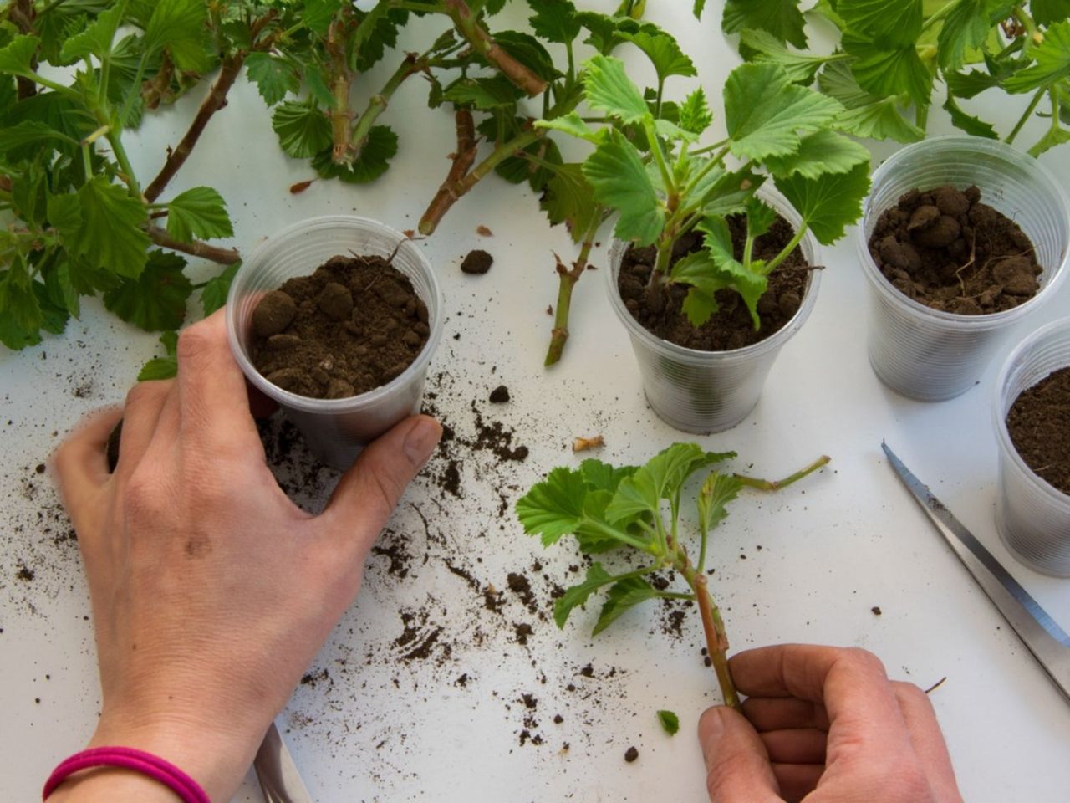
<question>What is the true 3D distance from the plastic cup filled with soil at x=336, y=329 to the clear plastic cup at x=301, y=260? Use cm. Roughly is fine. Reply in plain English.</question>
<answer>The Euclidean distance from the plastic cup filled with soil at x=336, y=329 to the clear plastic cup at x=301, y=260 measures 4 centimetres.</answer>
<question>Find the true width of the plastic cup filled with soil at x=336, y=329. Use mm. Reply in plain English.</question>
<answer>To fit around the plastic cup filled with soil at x=336, y=329, the fingers should spread 69 millimetres.</answer>
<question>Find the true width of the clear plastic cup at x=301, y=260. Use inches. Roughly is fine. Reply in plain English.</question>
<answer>From the image, the width of the clear plastic cup at x=301, y=260 is estimated at 3 inches.</answer>
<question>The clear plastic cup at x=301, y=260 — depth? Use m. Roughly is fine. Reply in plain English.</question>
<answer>The clear plastic cup at x=301, y=260 is at a depth of 0.53 metres.</answer>
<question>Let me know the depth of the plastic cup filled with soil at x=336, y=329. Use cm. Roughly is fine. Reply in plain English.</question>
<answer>The plastic cup filled with soil at x=336, y=329 lies at roughly 51 centimetres from the camera.</answer>
